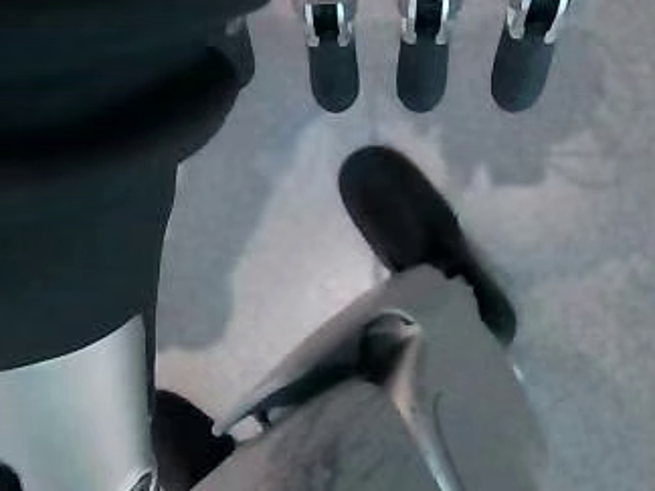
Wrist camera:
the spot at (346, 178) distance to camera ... 0.530 m.
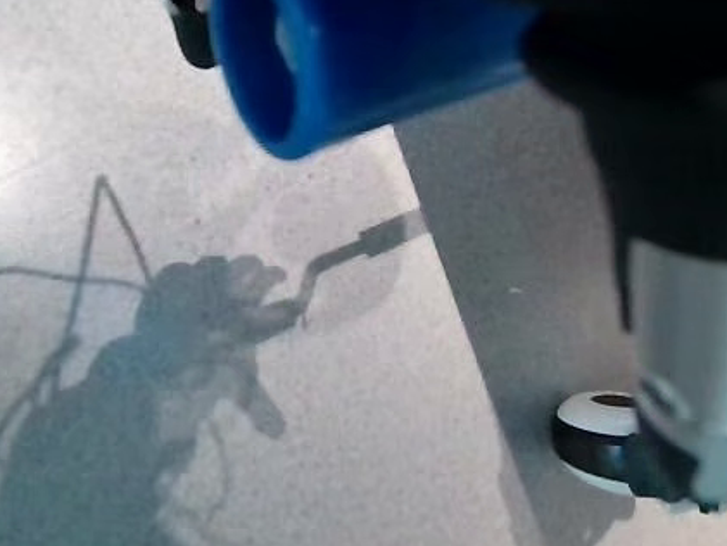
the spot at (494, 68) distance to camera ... 0.081 m.
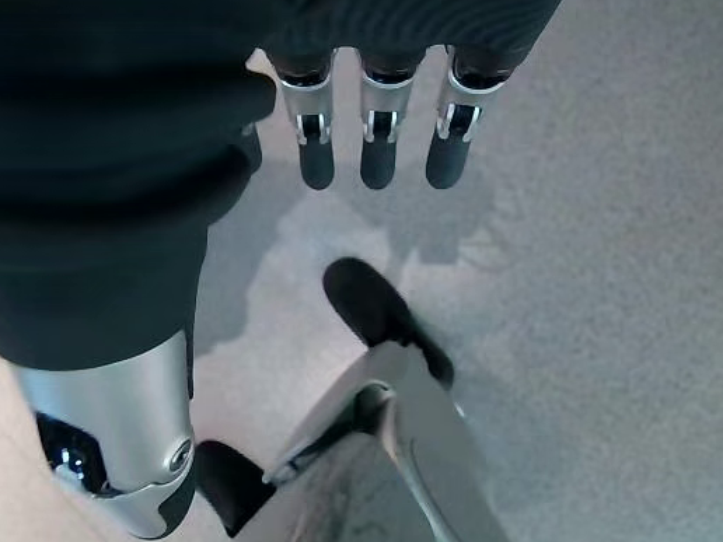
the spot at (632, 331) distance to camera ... 0.508 m.
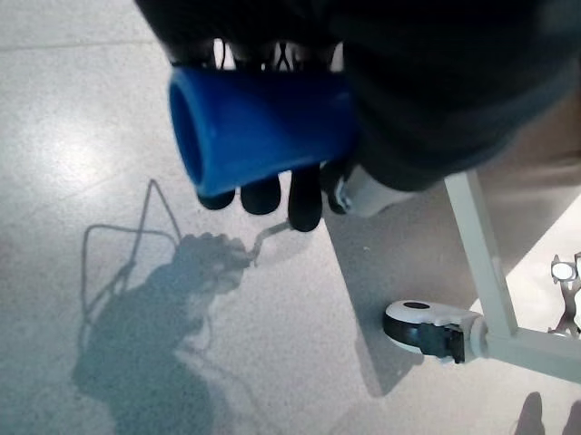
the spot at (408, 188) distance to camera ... 0.087 m.
